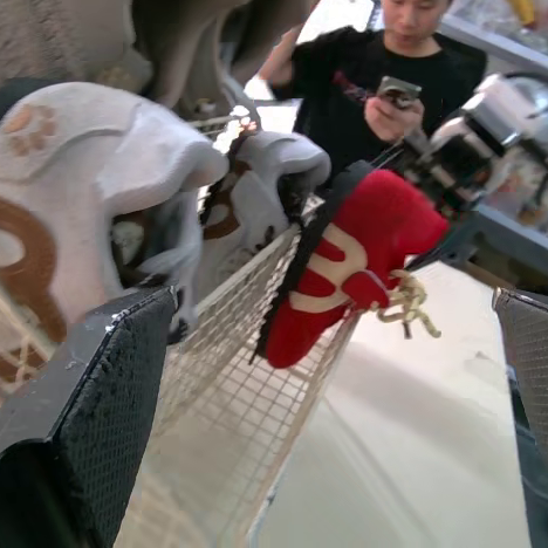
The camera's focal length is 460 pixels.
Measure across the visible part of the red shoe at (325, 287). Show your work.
Physical size: about 15.1 cm
Edges: (268, 360), (408, 183)
Size in the image = sqrt((408 - 268)^2 + (360 - 183)^2) = 226 px
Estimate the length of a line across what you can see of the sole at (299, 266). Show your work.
Physical size: about 13.9 cm
Edges: (258, 340), (359, 161)
Size in the image = sqrt((359 - 258)^2 + (340 - 161)^2) = 206 px
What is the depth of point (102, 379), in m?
0.065
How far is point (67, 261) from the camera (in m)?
0.131
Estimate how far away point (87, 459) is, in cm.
6.0
